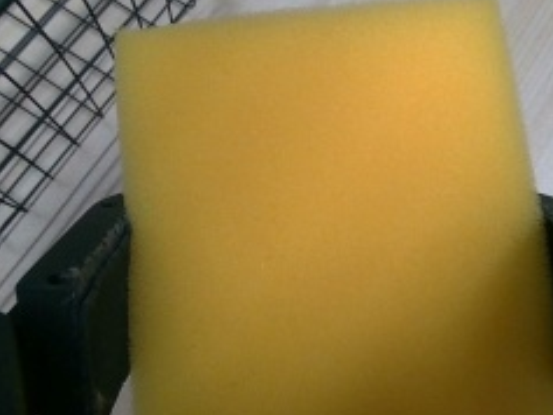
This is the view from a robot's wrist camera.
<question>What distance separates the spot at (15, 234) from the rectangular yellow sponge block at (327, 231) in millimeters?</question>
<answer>127 millimeters</answer>
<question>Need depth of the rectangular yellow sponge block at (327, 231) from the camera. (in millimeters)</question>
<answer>83 millimeters</answer>
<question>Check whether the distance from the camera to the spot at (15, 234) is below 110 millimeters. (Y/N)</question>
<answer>N</answer>
